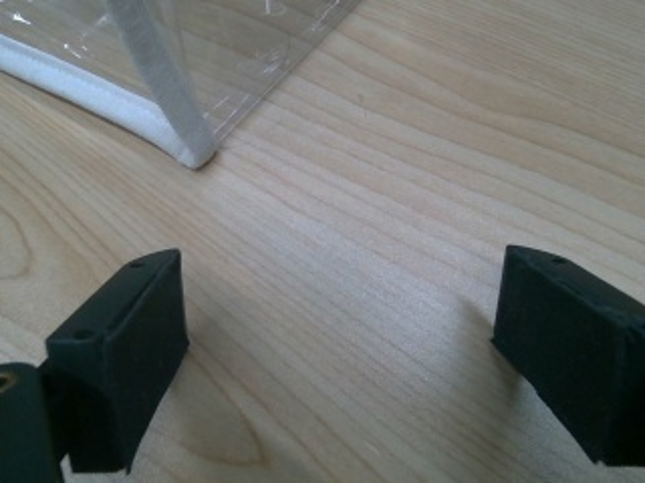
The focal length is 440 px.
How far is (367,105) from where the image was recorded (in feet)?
0.460

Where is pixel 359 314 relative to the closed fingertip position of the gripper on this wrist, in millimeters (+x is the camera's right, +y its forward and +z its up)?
(5, -7, -9)

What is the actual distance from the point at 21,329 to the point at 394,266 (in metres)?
0.092

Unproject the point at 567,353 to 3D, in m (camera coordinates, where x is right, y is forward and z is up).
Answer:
(0.039, 0.072, -0.018)

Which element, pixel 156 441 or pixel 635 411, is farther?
pixel 156 441

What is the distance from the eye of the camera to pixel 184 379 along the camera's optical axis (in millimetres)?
97

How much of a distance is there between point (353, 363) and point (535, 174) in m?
0.078

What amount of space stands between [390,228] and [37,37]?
14.3 cm

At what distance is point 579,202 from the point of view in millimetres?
125

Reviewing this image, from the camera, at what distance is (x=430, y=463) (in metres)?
0.091

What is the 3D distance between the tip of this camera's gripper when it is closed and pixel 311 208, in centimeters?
2.0

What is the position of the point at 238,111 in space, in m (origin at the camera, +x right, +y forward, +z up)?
(-0.026, 0.136, 0.041)

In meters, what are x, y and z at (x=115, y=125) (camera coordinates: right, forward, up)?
(-0.064, 0.132, 0.036)

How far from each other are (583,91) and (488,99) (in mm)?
33

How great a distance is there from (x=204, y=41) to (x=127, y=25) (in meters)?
0.063

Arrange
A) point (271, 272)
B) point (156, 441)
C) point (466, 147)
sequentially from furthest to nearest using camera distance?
point (466, 147), point (271, 272), point (156, 441)

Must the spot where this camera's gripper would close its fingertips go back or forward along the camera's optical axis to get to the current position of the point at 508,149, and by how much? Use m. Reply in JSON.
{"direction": "forward", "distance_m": 0.021}

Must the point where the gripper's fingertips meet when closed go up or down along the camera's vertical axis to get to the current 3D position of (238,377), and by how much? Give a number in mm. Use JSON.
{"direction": "down", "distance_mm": 22}

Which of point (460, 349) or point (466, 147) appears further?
point (466, 147)

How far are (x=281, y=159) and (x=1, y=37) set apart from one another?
0.110 meters

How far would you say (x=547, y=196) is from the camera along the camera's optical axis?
12.6cm

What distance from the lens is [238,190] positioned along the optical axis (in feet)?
0.401

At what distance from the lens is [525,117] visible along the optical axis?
140mm

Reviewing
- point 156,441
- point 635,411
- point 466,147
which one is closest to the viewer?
point 635,411

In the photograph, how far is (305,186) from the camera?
0.124 m

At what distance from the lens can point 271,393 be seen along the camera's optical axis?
0.096 m

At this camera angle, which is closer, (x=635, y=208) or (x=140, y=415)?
(x=140, y=415)
